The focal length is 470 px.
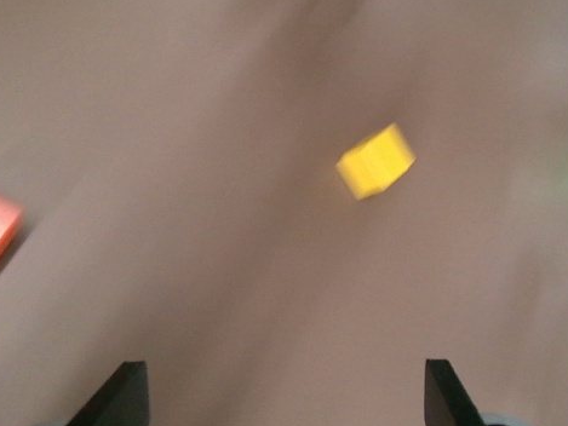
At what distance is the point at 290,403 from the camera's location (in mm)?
449

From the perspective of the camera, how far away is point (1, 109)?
38.2 cm

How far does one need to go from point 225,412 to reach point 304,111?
30.5 centimetres

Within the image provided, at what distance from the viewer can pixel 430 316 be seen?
0.537 m

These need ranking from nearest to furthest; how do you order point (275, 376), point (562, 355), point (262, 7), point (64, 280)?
point (64, 280)
point (275, 376)
point (262, 7)
point (562, 355)

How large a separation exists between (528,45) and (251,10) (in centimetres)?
47.9

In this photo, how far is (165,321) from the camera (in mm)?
412

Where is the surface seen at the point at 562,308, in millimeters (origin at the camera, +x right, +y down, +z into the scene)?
(394, 135, 641)

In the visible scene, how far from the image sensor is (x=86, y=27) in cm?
41.5

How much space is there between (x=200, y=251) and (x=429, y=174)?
0.979ft

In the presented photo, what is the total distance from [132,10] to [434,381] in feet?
1.382

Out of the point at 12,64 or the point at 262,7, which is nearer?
the point at 12,64

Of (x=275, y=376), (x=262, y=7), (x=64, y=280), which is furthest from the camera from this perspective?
(x=262, y=7)

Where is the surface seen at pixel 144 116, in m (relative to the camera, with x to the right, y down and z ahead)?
(-0.125, -0.087, 0.429)

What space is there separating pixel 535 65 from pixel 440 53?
0.706ft

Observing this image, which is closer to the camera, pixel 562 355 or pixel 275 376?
pixel 275 376

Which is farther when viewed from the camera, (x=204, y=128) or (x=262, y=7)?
(x=262, y=7)

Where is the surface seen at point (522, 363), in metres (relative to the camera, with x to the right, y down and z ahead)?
(0.305, 0.193, 0.586)

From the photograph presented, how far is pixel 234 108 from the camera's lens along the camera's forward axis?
469 millimetres

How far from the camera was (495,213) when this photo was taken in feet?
2.002

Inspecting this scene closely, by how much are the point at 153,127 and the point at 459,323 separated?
40.9cm

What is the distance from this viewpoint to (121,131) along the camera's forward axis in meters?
0.420

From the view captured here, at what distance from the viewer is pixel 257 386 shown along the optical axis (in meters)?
0.439
